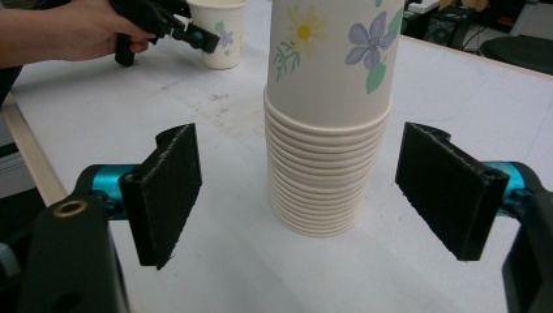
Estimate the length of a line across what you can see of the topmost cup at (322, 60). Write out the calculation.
True size ≈ 5.7 cm
Opposite edges: (270, 57), (393, 66)
Size in the image = √((393 - 270)² + (66 - 57)²) = 123 px
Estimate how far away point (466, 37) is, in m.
1.806
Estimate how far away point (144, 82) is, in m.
0.363
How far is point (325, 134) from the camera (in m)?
0.136
